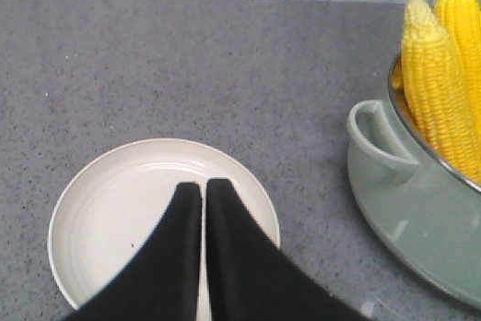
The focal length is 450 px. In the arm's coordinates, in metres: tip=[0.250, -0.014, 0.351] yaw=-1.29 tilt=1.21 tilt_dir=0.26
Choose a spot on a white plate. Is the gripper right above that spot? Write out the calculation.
White plate: pixel (102, 208)
Spot straight below the gripper: below the image
Offset right in the image ~ -0.069 m
Offset up in the image ~ 0.174 m
Image right, in the arm's axes = (cos(yaw), sin(yaw)) = (cos(-1.29), sin(-1.29)) = (0.277, -0.961)
Image up, in the arm's axes = (-sin(yaw), cos(yaw)) = (0.961, 0.277)
Move = offset right * image right + offset up * image up = -0.069 * (0.277, -0.961) + 0.174 * (0.961, 0.277) = (0.148, 0.115) m
Target = tip + move = (0.250, -0.014) + (0.148, 0.115) = (0.398, 0.101) m
Distance to move = sqrt(0.148**2 + 0.115**2) = 0.187 m
Lined up (within 0.02 m)? 0.187 >= 0.02, so no
